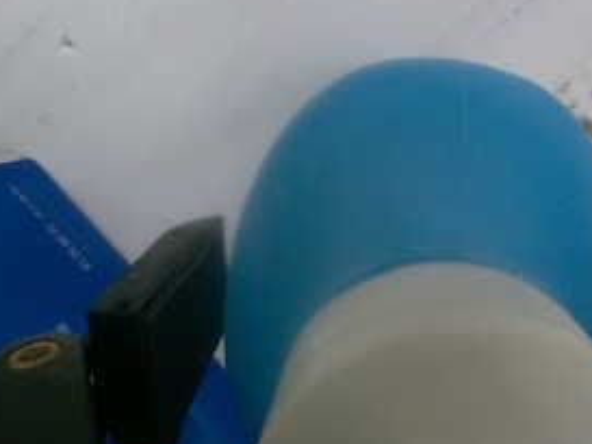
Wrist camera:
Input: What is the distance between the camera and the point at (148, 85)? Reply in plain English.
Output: Roughly 21.9 centimetres.
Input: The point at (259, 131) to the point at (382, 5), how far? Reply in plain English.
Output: I'd say 7.7 centimetres.
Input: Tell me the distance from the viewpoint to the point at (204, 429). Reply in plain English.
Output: Around 21.3 centimetres.
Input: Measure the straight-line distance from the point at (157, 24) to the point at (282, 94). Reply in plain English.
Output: Just about 6.2 centimetres.
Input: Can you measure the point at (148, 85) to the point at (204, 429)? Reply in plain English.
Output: Close to 15.6 centimetres.
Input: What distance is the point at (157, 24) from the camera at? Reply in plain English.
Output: 21.1 centimetres or so.
